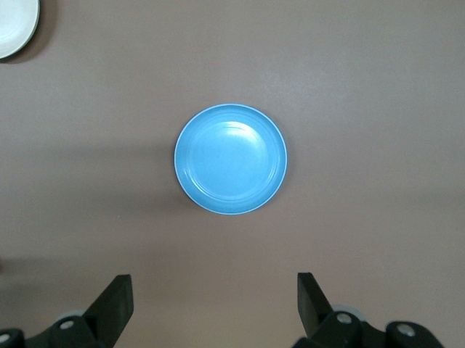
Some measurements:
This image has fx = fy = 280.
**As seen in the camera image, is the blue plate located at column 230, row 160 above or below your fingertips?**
above

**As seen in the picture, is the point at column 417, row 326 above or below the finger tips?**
below

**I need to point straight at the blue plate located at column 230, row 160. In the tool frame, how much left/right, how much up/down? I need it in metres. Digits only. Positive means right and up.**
[0.008, 0.046]

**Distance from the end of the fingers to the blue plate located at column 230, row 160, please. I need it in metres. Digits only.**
0.357

